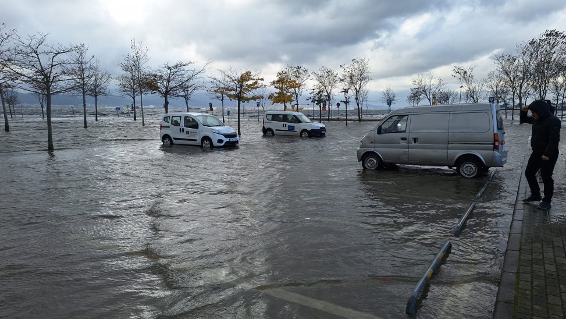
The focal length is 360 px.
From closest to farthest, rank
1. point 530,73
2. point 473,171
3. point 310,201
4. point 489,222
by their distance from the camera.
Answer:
point 489,222 < point 310,201 < point 473,171 < point 530,73

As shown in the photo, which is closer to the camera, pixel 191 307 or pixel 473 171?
pixel 191 307

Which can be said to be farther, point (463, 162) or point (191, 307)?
point (463, 162)

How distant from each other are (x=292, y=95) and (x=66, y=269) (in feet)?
138

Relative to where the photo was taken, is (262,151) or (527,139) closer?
(262,151)

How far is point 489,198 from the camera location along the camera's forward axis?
294 inches

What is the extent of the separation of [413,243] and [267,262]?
2115 millimetres

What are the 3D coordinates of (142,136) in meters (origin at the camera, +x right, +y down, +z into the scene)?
(-9.96, -1.63, 25.41)

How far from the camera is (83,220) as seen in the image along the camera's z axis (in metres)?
6.39

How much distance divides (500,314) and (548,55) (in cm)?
3956

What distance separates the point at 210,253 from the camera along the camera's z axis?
484 cm

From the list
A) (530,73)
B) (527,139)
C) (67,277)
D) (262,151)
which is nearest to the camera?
(67,277)

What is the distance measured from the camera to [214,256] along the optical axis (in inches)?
187

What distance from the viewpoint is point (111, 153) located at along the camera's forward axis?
51.8ft

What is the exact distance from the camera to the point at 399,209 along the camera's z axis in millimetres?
6860

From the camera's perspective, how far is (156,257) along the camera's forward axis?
4.78 metres

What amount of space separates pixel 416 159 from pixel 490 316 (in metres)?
7.41

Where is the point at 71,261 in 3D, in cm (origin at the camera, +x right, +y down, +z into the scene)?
(-276, 132, 466)

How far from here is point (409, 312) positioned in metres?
3.29

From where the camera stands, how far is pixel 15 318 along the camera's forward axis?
11.1 feet

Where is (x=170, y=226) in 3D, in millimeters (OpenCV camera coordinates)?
(-1875, 1121, 5975)

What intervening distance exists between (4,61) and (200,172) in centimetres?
1509

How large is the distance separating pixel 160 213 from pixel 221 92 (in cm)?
2205
